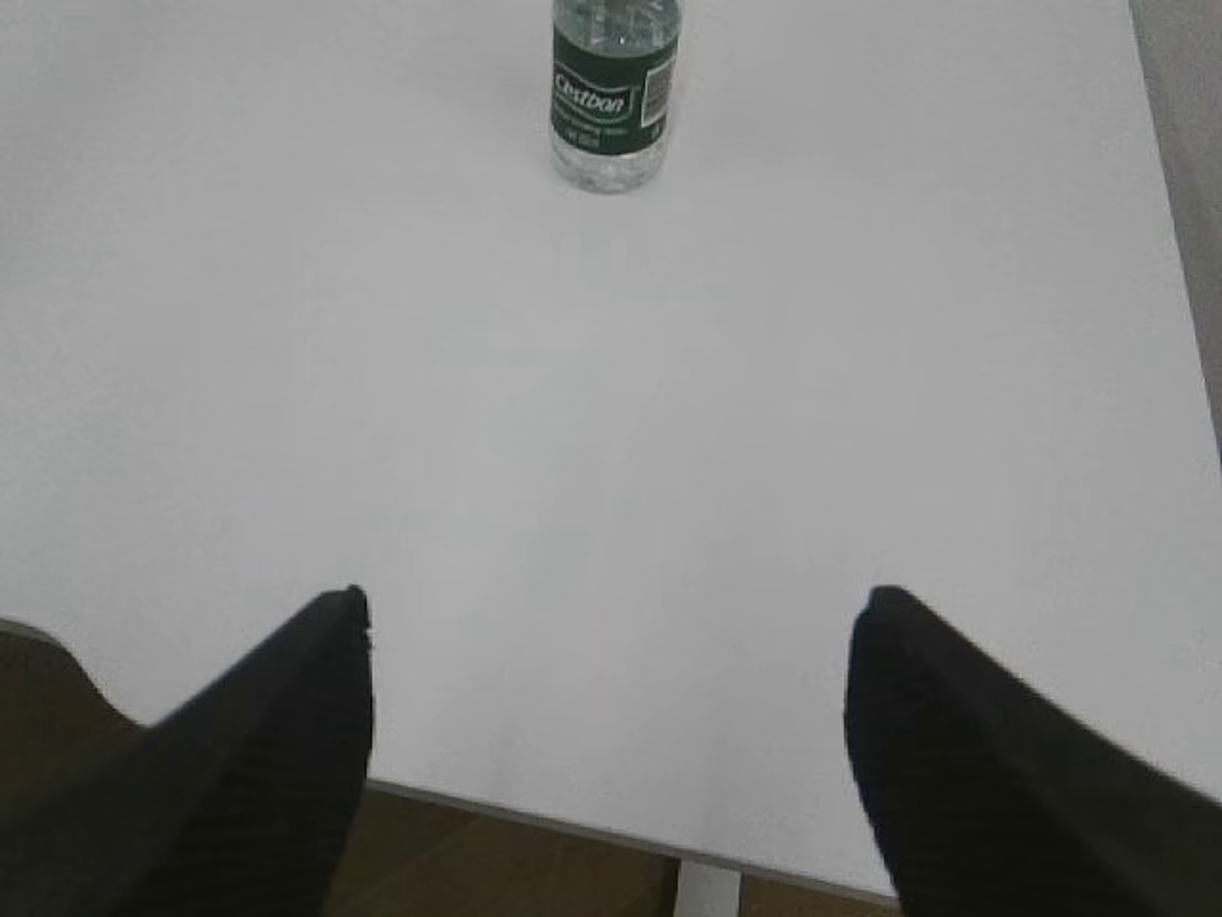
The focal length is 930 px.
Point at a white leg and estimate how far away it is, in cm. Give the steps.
Location: (705, 889)
Endpoints: (678, 888), (739, 888)
Span in the image = 739 − 678 = 61 px
Physical span ≈ 6.4 cm
Depth = focal length × physical span / span in the image = 930 × 6.4 / 61 = 97.6 cm
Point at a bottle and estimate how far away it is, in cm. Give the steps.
Location: (615, 90)
Endpoints: (550, 95), (670, 98)
Span in the image = √((670 − 550)² + (98 − 95)²) = 120 px
Physical span ≈ 5.6 cm
Depth = focal length × physical span / span in the image = 930 × 5.6 / 120 = 43.4 cm
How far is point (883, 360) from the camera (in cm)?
43.0
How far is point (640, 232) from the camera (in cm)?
46.3
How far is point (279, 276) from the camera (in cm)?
43.1
